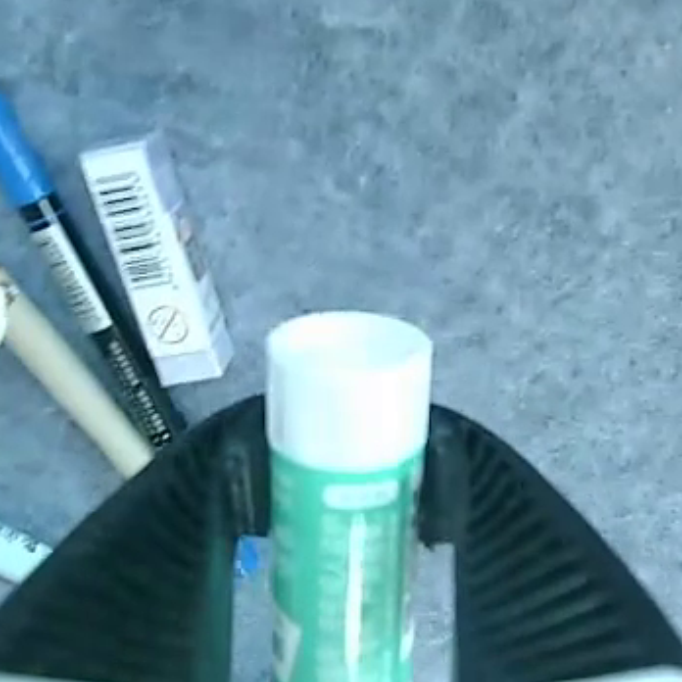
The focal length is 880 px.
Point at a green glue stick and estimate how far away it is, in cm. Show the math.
Location: (347, 373)
Opposite edges: (273, 518), (414, 518)
Size in the image = 414 − 273 = 141 px
Physical size ≈ 1.8 cm
Distance from the camera = focal length × physical size ÷ size in the image = 880 × 1.8 ÷ 141 = 11.2 cm
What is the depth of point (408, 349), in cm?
11.3
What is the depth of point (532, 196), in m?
0.215
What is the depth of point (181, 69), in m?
0.203
